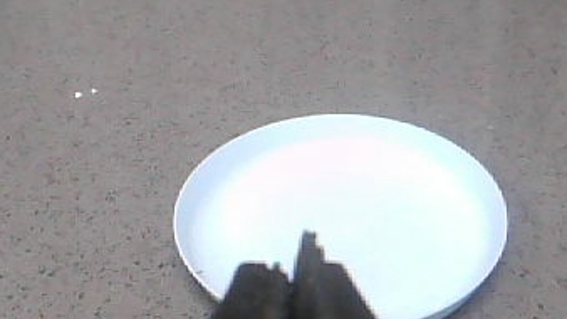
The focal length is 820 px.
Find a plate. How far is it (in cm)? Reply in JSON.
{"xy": [400, 205], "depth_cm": 49.2}
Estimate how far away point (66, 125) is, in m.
0.58
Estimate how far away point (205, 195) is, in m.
0.49
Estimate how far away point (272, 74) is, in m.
0.63
